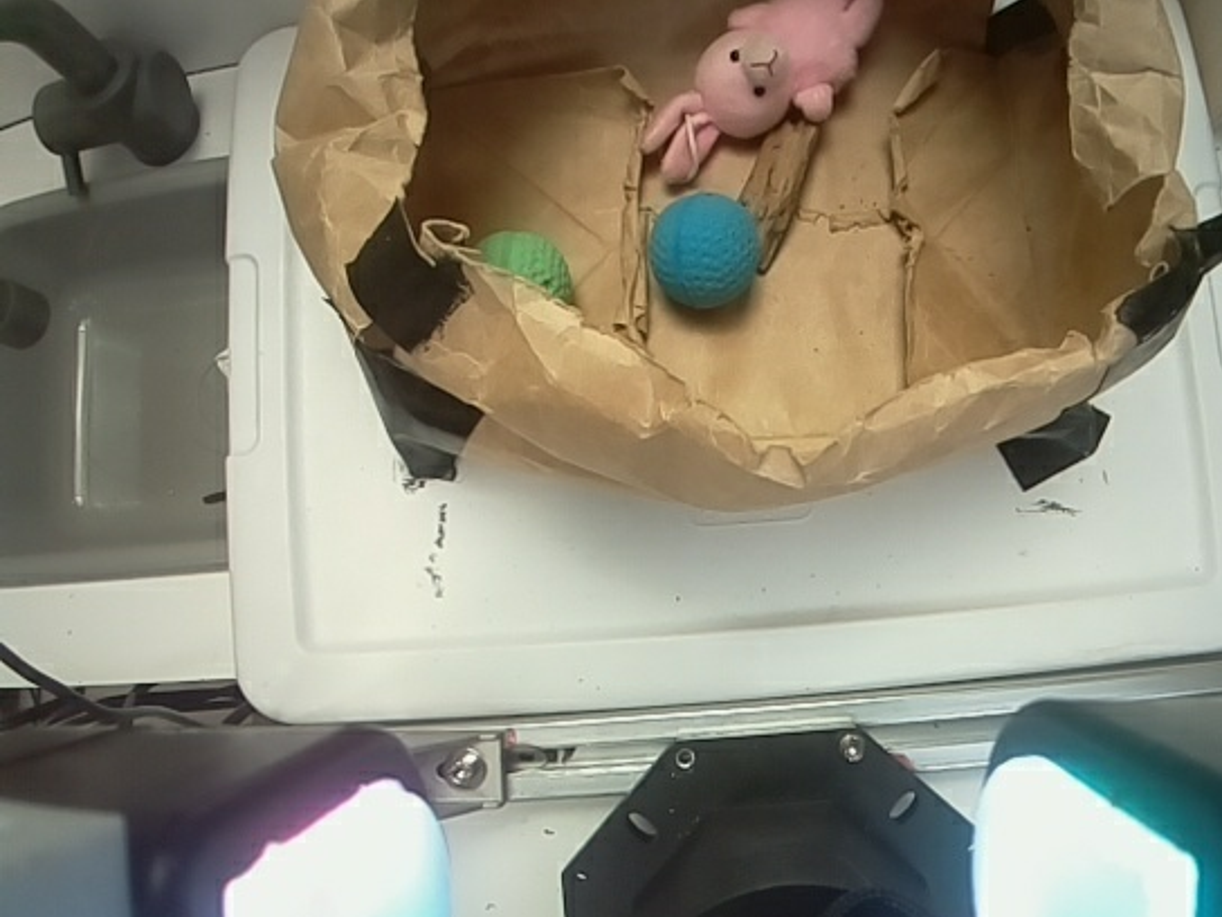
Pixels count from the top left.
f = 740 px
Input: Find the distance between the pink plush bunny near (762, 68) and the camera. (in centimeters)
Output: Around 25.2 centimeters.
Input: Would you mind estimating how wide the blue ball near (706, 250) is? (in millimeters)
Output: 39 millimeters, roughly.
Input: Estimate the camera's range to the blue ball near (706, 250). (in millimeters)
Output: Close to 250 millimeters.
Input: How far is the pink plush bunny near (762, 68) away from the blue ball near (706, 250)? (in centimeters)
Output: Around 6.9 centimeters, point to point.
